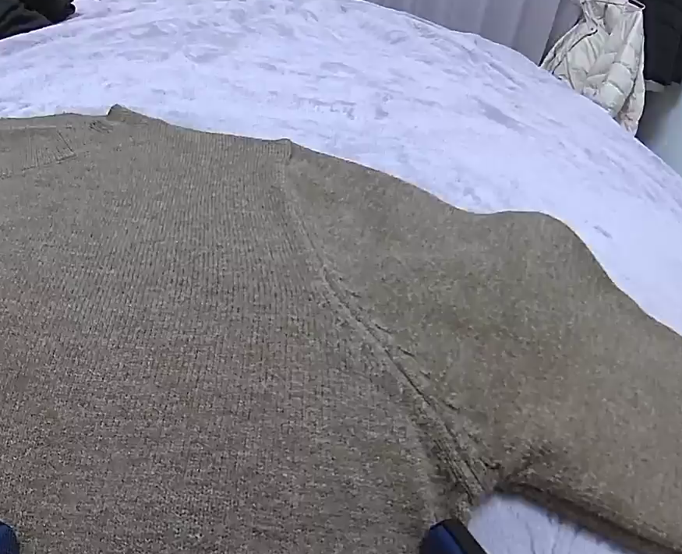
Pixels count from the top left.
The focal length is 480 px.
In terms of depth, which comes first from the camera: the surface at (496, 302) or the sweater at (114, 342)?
the sweater at (114, 342)
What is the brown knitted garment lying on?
A pale, plush-looking cover
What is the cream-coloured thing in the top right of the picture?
A puffy jacket
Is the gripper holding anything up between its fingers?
No, its fingertips are apart and nothing is lifted between them.
